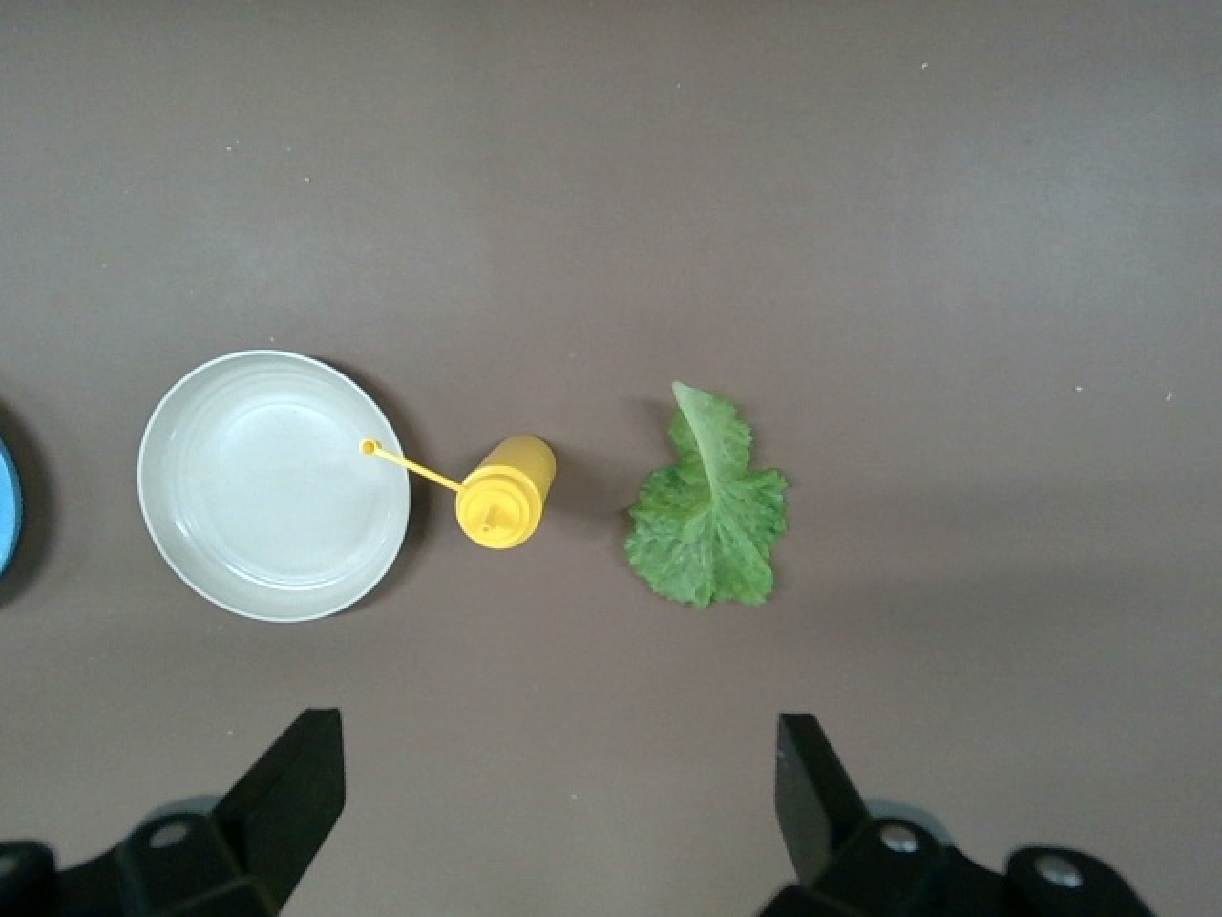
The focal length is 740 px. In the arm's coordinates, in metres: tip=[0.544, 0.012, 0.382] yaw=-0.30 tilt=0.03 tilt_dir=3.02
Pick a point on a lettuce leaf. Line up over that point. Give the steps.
Lettuce leaf: at (707, 514)
Spot straight below the gripper: (613, 479)
Offset right in the image ~ 0.067 m
Offset up in the image ~ -0.022 m
Image right, in the arm's axes = (cos(yaw), sin(yaw)) = (cos(-0.30), sin(-0.30)) = (0.955, -0.296)
Image up, in the arm's axes = (-sin(yaw), cos(yaw)) = (0.296, 0.955)
Move = offset right * image right + offset up * image up = 0.067 * (0.955, -0.296) + (-0.022) * (0.296, 0.955) = (0.057, -0.041) m
Goal = tip + move = (0.544, 0.012) + (0.057, -0.041) = (0.601, -0.029) m
Length of the move = sqrt(0.057**2 + (-0.041)**2) = 0.070 m
Lined up already (within 0.02 m)? 0.070 >= 0.02, so no
